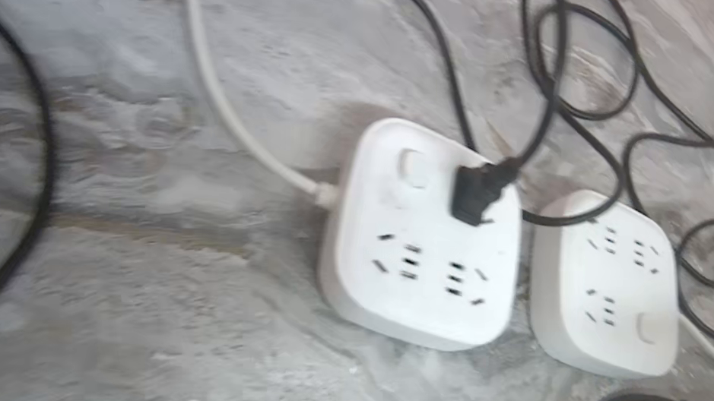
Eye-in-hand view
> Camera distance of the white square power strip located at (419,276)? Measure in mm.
From the viewpoint of this photo, the white square power strip located at (419,276) is 235 millimetres away.
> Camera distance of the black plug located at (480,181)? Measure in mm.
From the viewpoint of this photo, the black plug located at (480,181) is 241 millimetres away.
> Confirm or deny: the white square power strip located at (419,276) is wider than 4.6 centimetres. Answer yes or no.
Yes
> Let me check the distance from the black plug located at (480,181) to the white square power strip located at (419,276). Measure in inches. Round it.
As the crow flies, the black plug located at (480,181) to the white square power strip located at (419,276) is 2 inches.
